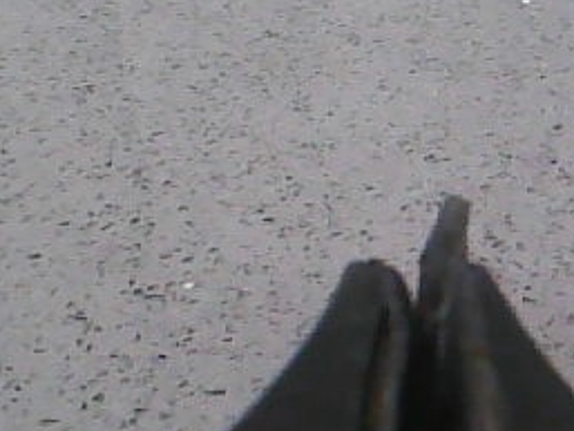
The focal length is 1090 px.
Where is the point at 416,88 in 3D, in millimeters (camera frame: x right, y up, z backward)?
(39, 38, -330)

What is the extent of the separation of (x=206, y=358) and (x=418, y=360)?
0.118 metres

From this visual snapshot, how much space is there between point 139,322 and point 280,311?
30 millimetres

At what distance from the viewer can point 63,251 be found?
26.8cm

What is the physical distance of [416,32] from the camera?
1.199ft

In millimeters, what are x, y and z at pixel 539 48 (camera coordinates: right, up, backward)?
(83, 55, -351)

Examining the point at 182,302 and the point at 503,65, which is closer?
the point at 182,302

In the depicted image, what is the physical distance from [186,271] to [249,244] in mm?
17

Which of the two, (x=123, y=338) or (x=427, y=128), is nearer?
(x=123, y=338)

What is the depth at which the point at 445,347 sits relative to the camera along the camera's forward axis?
10.8 cm

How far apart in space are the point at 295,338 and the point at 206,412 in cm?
2.6

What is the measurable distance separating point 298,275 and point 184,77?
0.362 feet

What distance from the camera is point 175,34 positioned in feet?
1.216

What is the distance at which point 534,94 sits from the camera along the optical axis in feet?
1.059

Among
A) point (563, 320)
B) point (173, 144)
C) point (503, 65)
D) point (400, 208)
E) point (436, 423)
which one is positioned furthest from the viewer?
point (503, 65)

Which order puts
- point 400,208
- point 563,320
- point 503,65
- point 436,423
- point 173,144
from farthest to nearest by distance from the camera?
point 503,65 > point 173,144 > point 400,208 > point 563,320 > point 436,423

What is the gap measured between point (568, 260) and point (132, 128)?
13.1cm

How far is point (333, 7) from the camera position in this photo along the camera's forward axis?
38.5 centimetres

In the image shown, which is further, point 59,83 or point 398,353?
point 59,83

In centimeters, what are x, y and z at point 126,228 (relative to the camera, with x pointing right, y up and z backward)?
(-3.8, -0.3, -27.3)

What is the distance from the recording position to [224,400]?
22.2 centimetres

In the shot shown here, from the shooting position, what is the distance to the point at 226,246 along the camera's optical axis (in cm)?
26.5

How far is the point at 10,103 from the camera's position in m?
0.331
